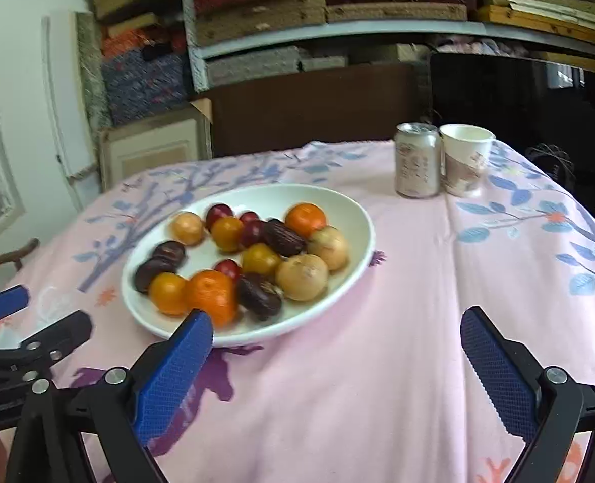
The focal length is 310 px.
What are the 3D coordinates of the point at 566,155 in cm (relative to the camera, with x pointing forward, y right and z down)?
(83.2, 102.9, -32.3)

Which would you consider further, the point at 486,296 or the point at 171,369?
the point at 486,296

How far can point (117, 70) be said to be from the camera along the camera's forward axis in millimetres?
1211

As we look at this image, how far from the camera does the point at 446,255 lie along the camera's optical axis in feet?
0.906

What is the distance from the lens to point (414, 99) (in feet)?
3.234

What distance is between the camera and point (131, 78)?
48.42 inches

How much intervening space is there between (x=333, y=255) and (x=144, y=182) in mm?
538

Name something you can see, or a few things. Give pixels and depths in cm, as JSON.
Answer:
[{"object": "plate", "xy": [361, 227], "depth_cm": 29.3}]

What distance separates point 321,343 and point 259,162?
418 millimetres

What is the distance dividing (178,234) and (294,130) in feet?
2.942

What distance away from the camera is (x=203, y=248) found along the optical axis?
0.351 meters

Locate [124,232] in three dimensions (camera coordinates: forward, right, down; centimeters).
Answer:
(44.0, -27.6, -1.0)

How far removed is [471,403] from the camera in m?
0.152

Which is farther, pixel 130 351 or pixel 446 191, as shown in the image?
pixel 446 191

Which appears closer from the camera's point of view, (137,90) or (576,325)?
(576,325)

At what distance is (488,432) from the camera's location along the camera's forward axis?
0.431 ft

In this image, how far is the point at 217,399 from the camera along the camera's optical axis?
0.636 feet

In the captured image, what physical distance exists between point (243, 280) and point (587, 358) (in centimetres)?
26.4
